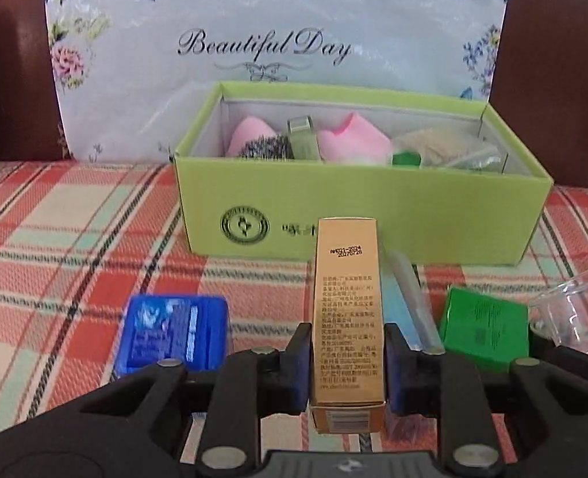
How far from the camera would you say the surface at x=30, y=310 is?
28 cm

The surface at x=199, y=300 vs the surface at x=534, y=250: is the first one farther from the camera? Reply YES or NO.
NO

Give me the range from the camera to the surface at x=189, y=358.
20 cm

